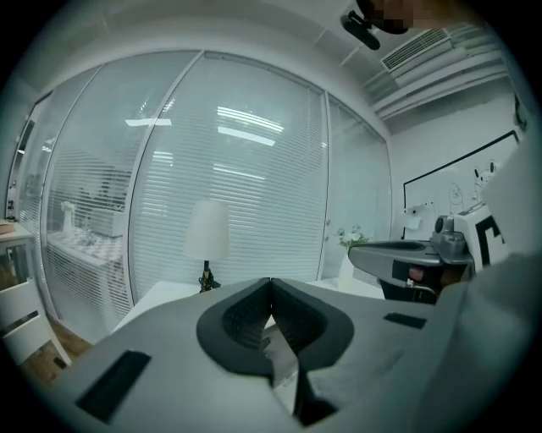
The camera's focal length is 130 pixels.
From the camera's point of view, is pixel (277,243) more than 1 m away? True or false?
False.
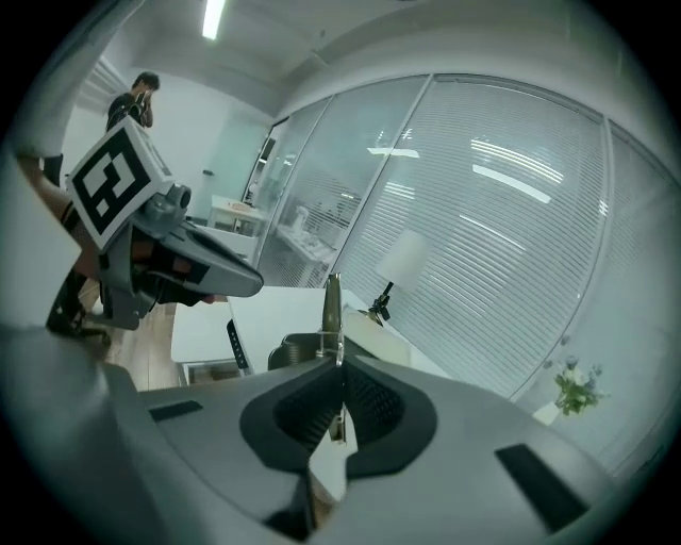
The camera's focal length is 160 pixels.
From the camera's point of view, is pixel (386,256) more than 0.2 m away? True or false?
True.
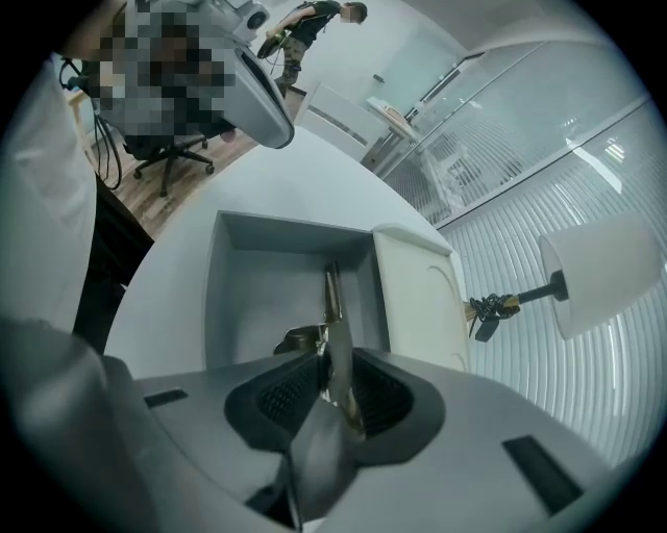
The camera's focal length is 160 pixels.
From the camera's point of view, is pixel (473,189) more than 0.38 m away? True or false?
True.
